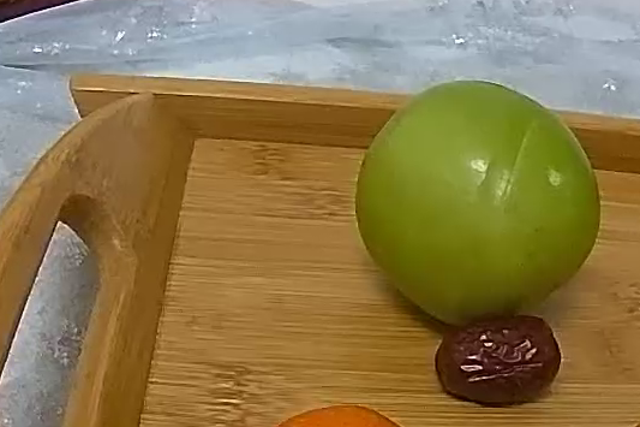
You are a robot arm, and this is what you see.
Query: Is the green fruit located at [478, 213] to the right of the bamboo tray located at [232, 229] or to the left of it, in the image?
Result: right
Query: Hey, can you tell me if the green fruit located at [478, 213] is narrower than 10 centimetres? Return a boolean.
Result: True
